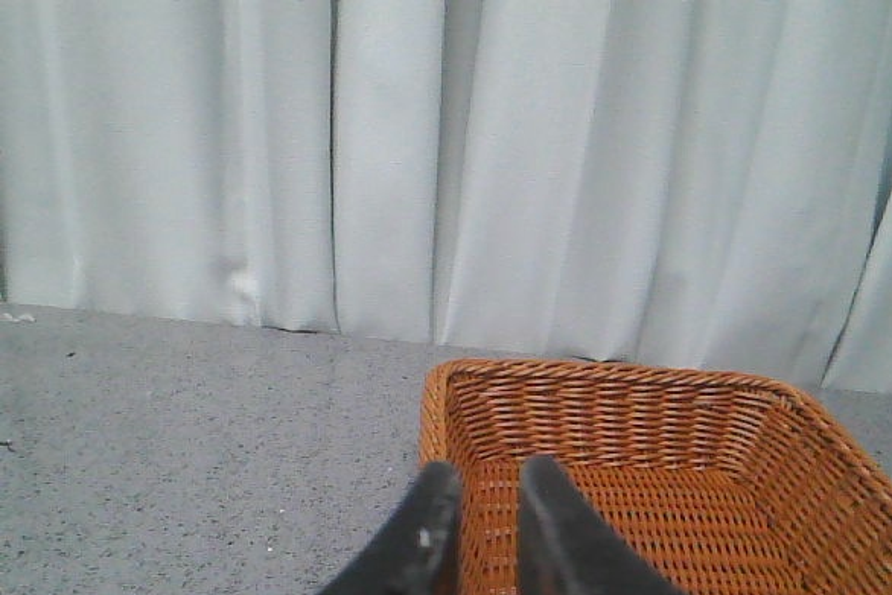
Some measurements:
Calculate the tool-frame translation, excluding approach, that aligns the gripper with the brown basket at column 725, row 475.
15.6 cm right and 18.1 cm down

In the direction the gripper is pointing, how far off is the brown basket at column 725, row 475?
roughly 32.0 cm

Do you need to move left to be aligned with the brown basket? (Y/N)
N

